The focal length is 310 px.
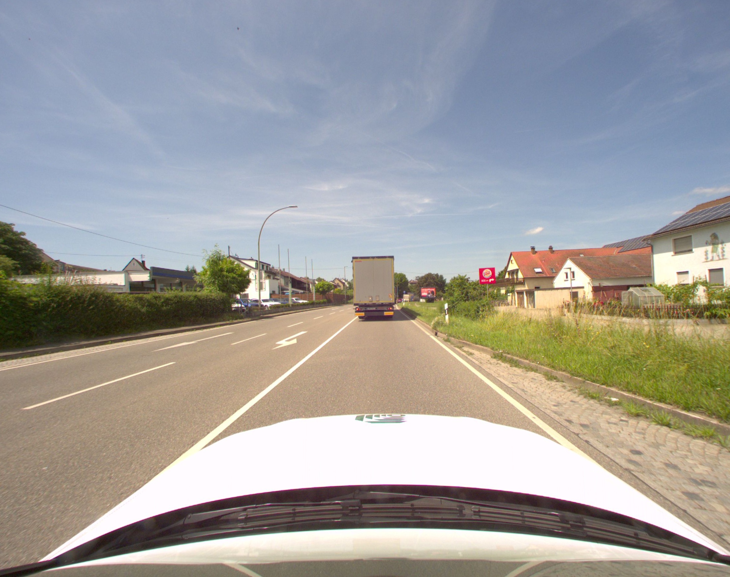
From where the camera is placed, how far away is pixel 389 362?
23.5 ft

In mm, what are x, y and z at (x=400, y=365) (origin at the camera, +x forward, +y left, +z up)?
(6803, -795, -1698)

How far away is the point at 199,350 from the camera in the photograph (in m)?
9.61

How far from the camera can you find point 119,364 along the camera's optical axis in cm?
781

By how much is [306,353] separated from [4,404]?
5318 mm

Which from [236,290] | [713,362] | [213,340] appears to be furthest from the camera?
[236,290]

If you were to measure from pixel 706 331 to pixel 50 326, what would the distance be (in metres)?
17.9

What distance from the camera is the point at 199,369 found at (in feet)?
22.2

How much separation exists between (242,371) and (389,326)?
31.6 feet

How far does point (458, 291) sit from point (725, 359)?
942 inches

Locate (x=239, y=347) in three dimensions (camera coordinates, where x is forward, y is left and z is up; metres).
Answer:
(9.92, 3.98, -1.86)

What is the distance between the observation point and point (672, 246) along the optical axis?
25.2 m

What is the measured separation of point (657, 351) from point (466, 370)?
3227 millimetres

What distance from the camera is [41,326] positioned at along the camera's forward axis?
11143 millimetres

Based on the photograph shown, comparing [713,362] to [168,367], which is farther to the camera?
[168,367]

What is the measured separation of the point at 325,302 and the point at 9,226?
130 feet

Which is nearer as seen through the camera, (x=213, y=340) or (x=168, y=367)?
(x=168, y=367)

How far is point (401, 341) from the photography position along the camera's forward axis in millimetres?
10404

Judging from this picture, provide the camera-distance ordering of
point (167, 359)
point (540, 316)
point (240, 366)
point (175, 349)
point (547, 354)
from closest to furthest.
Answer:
point (547, 354), point (240, 366), point (167, 359), point (540, 316), point (175, 349)

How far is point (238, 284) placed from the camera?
22989 millimetres

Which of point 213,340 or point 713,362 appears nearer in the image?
point 713,362

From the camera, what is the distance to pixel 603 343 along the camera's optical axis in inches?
246

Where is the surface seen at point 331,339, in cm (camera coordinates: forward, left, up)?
(1137, 122, -185)
